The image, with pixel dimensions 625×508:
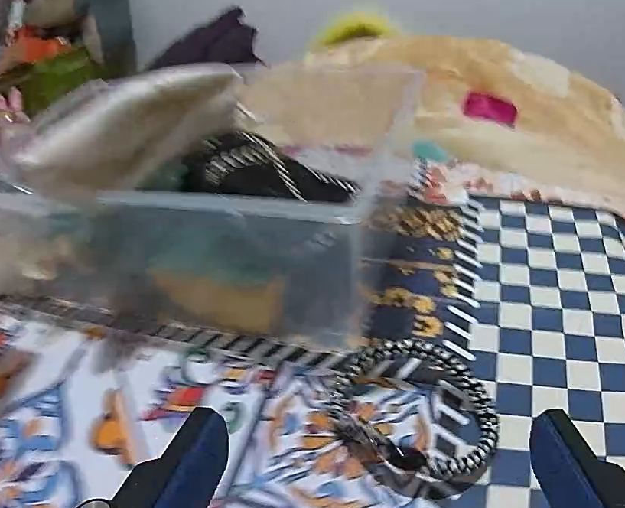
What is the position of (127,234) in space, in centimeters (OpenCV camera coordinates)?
(-7.6, -0.9, 18.3)

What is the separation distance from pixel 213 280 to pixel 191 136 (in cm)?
7.7

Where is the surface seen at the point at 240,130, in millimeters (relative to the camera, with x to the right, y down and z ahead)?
(-35, -59, 219)

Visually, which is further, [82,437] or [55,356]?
[55,356]

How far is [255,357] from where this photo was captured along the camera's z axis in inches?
7.77

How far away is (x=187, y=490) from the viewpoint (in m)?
0.085

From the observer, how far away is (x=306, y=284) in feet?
0.564

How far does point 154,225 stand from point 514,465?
15.8 centimetres

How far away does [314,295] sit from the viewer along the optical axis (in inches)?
6.87

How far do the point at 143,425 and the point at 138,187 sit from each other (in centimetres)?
10.2

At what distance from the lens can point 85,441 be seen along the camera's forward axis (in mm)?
172

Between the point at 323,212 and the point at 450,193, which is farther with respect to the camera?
the point at 450,193

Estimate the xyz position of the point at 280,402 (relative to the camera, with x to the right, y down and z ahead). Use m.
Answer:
(-0.013, 0.057, 0.178)

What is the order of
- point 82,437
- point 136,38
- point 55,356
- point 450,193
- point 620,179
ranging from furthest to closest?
point 136,38
point 620,179
point 450,193
point 55,356
point 82,437

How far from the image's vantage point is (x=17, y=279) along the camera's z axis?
9.76 inches

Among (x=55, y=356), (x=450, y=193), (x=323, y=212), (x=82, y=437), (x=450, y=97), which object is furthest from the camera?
(x=450, y=97)

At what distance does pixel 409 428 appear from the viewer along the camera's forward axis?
162 mm

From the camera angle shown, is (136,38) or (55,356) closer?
(55,356)

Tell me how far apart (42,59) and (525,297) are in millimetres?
1698

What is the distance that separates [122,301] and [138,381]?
46 millimetres

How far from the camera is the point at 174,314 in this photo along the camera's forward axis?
215 millimetres

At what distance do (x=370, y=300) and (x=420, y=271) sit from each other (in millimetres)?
41

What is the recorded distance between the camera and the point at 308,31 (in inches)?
59.69
